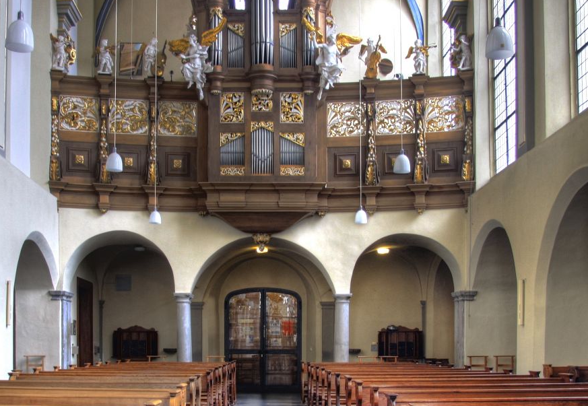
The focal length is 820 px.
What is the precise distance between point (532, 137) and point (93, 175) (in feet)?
30.7

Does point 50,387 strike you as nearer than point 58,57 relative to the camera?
Yes

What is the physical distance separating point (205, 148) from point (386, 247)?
502cm

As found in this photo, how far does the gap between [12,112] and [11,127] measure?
0.34 meters

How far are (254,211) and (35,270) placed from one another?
4889 mm

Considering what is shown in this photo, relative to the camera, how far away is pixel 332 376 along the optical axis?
11.6m

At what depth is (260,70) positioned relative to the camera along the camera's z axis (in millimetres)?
17899

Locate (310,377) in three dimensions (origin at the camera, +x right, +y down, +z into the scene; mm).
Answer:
(329, 3434, 15921)

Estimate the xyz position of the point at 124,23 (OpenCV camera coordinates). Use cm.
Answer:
(-433, -457, 2102)

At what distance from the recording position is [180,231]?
18.4 meters

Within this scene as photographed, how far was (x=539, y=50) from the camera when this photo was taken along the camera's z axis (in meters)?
13.5

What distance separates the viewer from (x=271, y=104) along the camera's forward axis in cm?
1817

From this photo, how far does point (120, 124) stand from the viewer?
18.3 m

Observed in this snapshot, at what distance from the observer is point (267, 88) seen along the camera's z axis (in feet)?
59.4

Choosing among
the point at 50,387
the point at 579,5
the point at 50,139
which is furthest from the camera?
the point at 50,139

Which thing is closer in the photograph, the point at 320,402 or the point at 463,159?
the point at 320,402

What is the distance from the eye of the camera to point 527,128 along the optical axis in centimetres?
1402

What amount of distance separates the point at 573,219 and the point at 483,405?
22.1ft

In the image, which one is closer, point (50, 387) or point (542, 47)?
point (50, 387)

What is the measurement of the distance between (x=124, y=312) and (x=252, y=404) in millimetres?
6002

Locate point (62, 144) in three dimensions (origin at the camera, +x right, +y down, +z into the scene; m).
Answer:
(-5.09, -1.28, 17.91)

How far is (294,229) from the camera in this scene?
18739 millimetres

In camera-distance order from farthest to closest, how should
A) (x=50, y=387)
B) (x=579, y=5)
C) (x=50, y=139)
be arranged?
(x=50, y=139) → (x=579, y=5) → (x=50, y=387)
